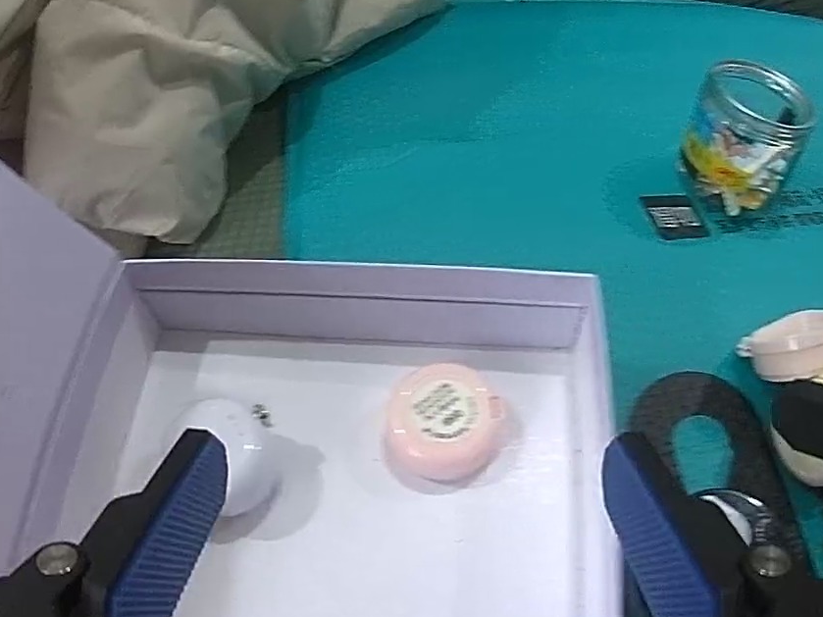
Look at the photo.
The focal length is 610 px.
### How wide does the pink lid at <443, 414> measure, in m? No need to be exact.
Close to 0.05m.

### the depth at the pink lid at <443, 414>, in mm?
It's roughly 246mm from the lens.

